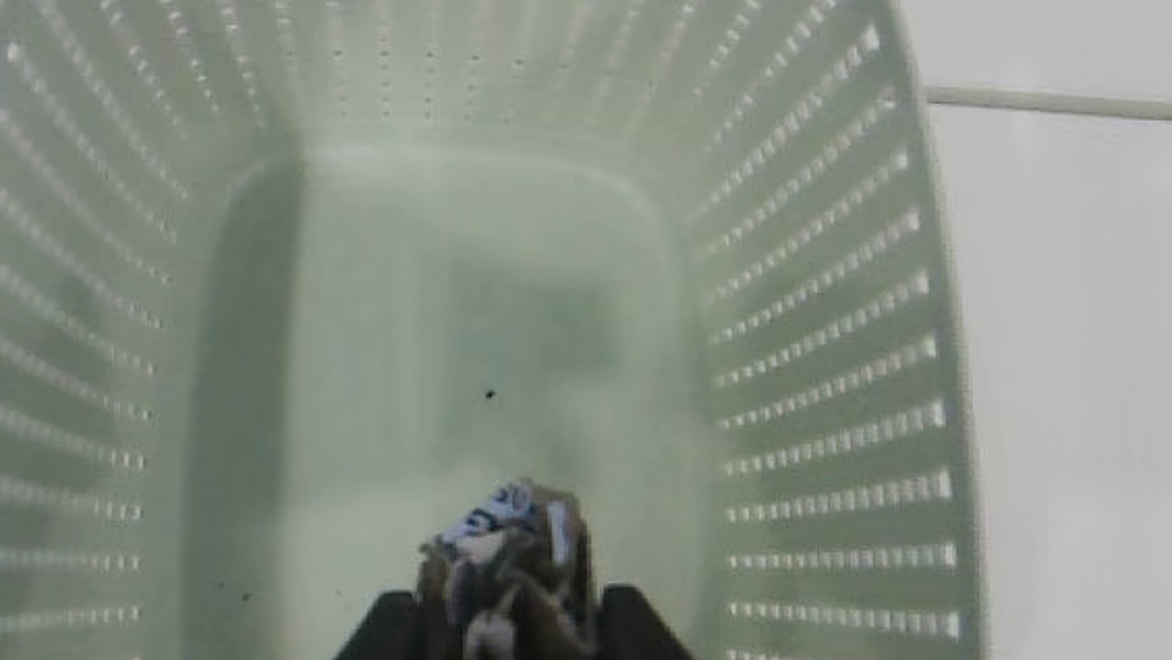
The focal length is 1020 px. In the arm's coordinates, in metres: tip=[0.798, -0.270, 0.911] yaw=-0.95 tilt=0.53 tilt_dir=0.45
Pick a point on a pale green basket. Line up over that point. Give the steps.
Pale green basket: pixel (34, 468)
Spot straight below the gripper: (502, 618)
Error right in the image ≈ -0.073 m
Error up in the image ≈ 0.020 m
Image right, in the arm's axes = (cos(yaw), sin(yaw)) = (cos(-0.95), sin(-0.95)) = (0.582, -0.813)
Image up, in the arm's axes = (-sin(yaw), cos(yaw)) = (0.813, 0.582)
Move = error right × image right + error up × image up = -0.073 × (0.582, -0.813) + 0.020 × (0.813, 0.582) = (-0.026, 0.071) m
Target = tip + move = (0.798, -0.270) + (-0.026, 0.071) = (0.772, -0.199) m
Distance to move = √((-0.026)² + 0.071²) = 0.076 m
Already lined up (within 0.02 m)? 0.076 ≥ 0.02, so no
